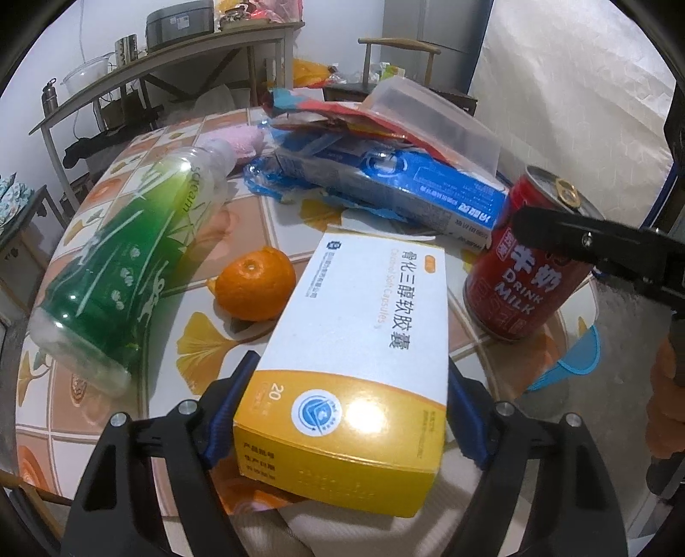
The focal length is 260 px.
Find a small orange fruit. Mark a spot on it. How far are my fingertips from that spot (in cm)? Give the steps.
Where the fingertips would meet: at (342, 357), depth ≈ 13.1 cm
Small orange fruit: at (253, 288), depth ≈ 12.5 cm
Forward = object depth - fingertip depth = 12.5 - 13.1 = -0.6 cm
Right of the fingertips ≈ -4.4 cm
Down from the fingertips ≈ -3.5 cm
Total distance = √(forward² + right² + down²) = √((-0.6)² + (-4.4)² + (-3.5)²) = 5.7 cm
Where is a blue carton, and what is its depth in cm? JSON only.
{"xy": [460, 204], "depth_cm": 17.3}
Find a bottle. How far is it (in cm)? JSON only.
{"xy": [117, 296], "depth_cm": 9.2}
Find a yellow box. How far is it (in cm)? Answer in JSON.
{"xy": [341, 412], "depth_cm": 7.9}
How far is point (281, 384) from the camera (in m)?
0.087
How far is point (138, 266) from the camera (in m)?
0.107
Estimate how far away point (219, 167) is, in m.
0.176
